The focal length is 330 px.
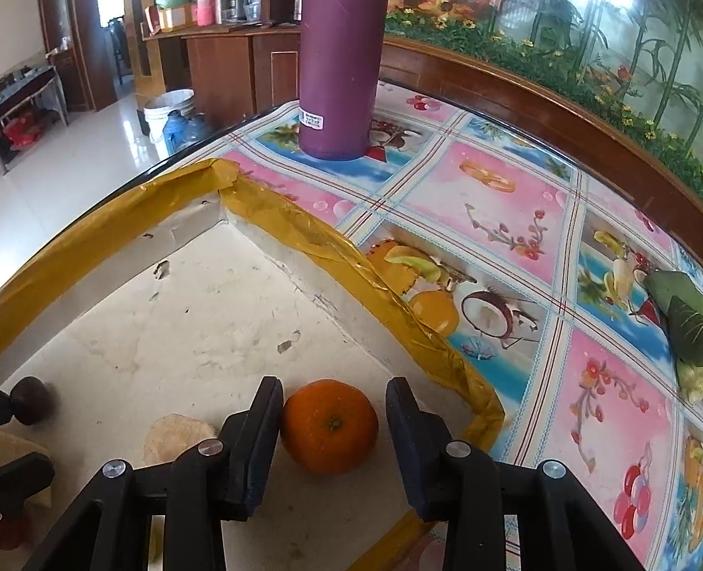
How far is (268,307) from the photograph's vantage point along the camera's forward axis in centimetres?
15.7

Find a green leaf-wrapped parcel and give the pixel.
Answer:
(699, 334)

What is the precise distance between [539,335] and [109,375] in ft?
0.77

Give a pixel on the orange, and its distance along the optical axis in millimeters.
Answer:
(329, 425), 99 millimeters

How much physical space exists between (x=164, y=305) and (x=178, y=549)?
0.444 ft

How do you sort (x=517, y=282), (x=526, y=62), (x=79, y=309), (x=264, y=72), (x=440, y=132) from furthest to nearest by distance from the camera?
(x=264, y=72) > (x=526, y=62) > (x=440, y=132) > (x=517, y=282) > (x=79, y=309)

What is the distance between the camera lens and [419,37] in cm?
83.8

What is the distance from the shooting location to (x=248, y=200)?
152mm

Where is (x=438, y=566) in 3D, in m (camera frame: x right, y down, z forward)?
(0.038, 0.112, 0.094)

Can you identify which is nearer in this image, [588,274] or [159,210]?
[159,210]

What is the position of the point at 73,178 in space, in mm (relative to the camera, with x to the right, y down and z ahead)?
(-1773, -724, 1485)

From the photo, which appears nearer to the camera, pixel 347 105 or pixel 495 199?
pixel 347 105

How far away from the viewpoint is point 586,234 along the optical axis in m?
0.24

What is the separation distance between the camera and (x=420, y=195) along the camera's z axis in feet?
0.79

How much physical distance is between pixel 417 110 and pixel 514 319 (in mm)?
260

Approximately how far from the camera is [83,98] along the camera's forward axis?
7.042ft

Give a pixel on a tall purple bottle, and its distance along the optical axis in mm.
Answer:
(339, 50), 193 mm

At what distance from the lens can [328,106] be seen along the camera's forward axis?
22.6cm

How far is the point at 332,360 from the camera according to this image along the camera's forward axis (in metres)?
0.14

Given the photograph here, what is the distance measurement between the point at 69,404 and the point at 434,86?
1149 mm
